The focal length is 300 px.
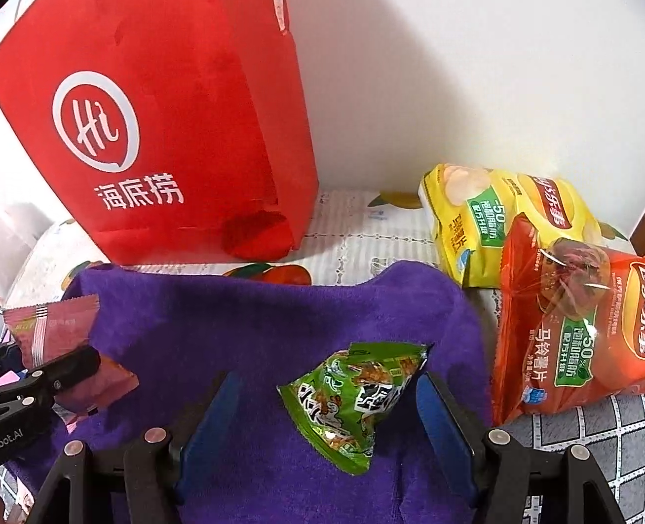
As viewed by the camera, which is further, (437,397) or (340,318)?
(340,318)

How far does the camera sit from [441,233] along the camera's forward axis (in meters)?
0.215

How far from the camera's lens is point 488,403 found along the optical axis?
123mm

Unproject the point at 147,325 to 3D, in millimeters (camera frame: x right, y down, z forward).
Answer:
(-141, 48, 211)

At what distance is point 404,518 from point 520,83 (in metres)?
0.339

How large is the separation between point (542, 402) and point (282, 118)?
23.8 centimetres

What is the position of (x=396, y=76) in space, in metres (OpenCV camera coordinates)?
(0.062, -0.161, 0.220)

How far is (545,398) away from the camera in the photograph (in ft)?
0.411

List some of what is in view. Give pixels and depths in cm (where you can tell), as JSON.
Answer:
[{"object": "yellow chip bag", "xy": [494, 216], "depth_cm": 18.5}, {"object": "green snack packet", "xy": [351, 399], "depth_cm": 12.4}, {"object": "orange chip bag", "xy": [588, 335]}]

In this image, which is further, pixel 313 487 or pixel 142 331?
pixel 142 331

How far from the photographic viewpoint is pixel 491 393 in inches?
5.43

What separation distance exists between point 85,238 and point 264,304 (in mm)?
335

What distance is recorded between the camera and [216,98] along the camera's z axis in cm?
13.6

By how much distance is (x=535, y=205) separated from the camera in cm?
18.6

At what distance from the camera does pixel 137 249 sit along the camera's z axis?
0.251 metres

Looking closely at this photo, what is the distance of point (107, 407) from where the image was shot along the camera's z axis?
0.171m

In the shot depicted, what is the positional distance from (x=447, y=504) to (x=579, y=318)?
0.405 feet

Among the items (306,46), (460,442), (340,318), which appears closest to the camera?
(460,442)
